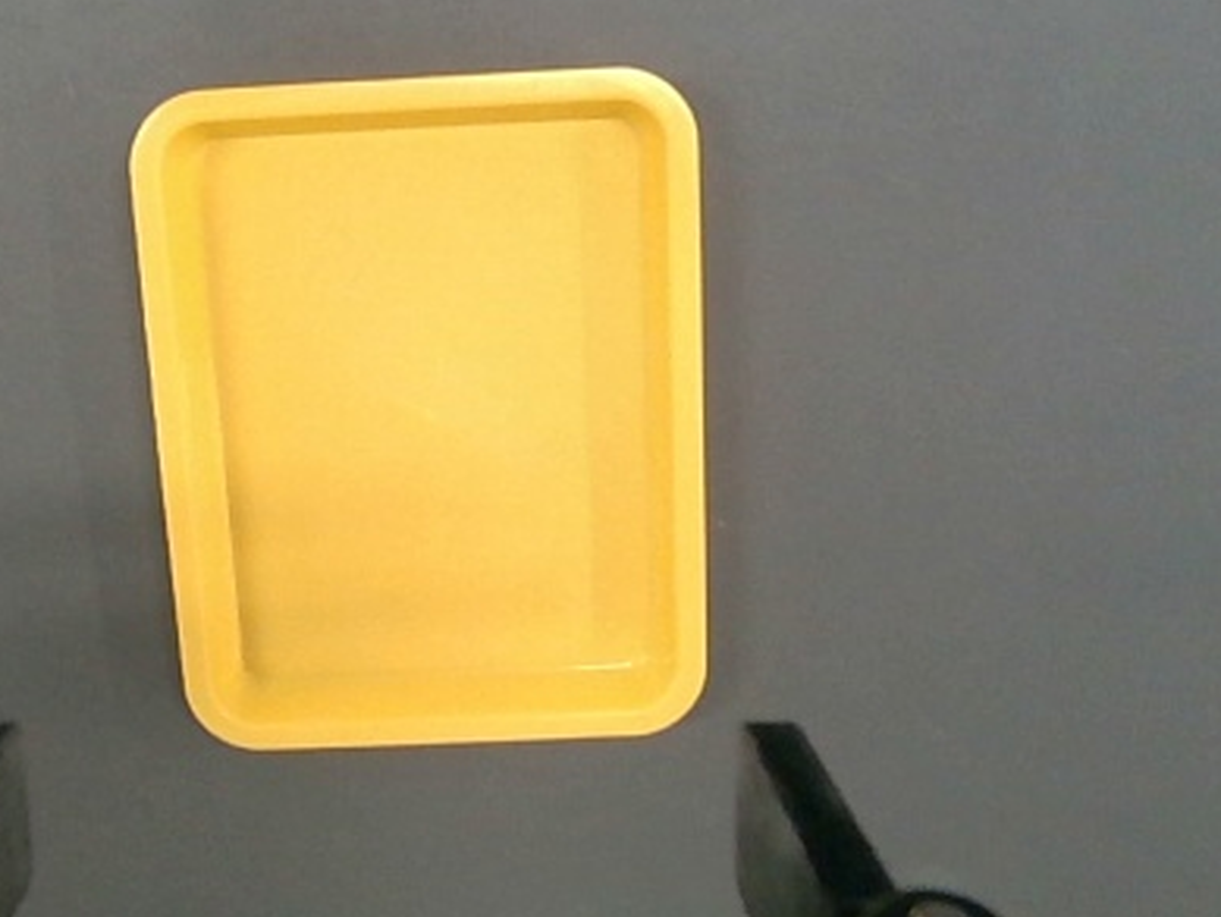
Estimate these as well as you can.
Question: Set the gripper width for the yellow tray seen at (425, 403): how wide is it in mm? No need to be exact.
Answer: About 268 mm across.

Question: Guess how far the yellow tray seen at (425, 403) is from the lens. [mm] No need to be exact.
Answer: 618 mm.

